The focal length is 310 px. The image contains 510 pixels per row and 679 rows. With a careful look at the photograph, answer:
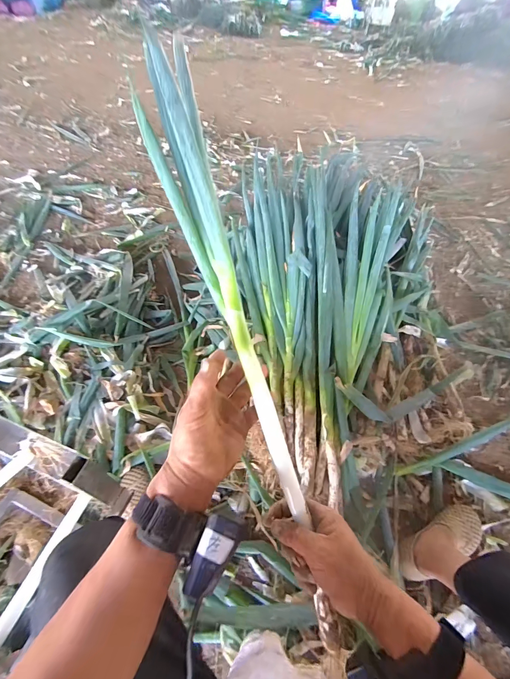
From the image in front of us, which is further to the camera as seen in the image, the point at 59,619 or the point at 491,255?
the point at 491,255

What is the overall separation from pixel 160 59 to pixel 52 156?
6.343 feet

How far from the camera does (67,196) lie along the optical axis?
1.617 m

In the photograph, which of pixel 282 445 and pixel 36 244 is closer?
pixel 282 445

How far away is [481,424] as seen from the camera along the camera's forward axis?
0.966 meters

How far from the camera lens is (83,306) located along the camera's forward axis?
1.055m

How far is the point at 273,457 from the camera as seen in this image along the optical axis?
0.326 m

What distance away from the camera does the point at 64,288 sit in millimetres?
1170

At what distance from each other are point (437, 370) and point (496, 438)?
0.265m

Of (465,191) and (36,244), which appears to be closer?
(36,244)

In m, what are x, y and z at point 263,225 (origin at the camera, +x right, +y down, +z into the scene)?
(0.025, -0.330, 0.891)

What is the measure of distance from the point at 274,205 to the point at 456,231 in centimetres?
121.4

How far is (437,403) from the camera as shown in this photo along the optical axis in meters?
1.003

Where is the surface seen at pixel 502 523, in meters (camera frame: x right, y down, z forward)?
(0.627, 0.467, 0.782)

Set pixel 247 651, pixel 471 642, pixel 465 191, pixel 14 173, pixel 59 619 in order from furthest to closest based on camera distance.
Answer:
pixel 465 191 → pixel 14 173 → pixel 471 642 → pixel 247 651 → pixel 59 619

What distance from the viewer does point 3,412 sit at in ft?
2.837

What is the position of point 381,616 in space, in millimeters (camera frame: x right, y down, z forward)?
(109, 240, 267)

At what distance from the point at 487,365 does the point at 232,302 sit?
3.753 feet

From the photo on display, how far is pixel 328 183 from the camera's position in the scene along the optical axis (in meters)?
0.995

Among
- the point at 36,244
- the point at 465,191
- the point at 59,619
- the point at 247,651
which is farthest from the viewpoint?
the point at 465,191

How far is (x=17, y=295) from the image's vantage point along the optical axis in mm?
1195

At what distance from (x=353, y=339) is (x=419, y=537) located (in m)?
0.476

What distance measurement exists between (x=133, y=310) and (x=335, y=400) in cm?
78.2
